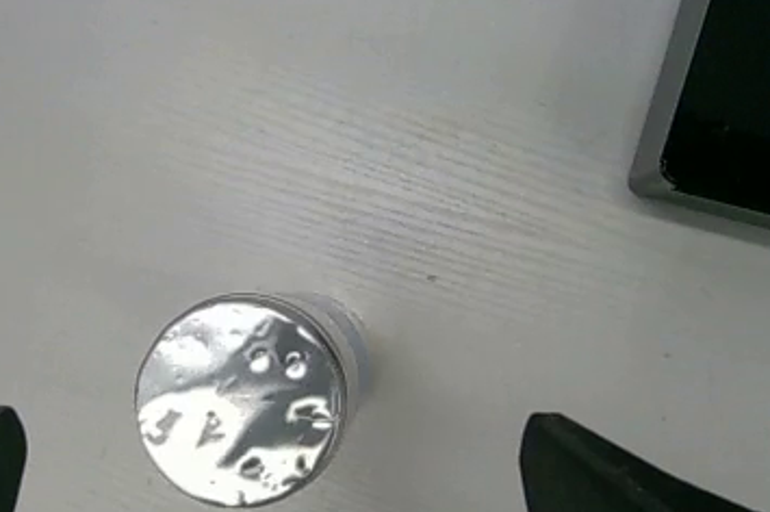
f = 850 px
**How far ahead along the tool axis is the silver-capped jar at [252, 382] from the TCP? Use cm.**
5.0

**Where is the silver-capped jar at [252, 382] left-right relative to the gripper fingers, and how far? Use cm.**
left: 0.8

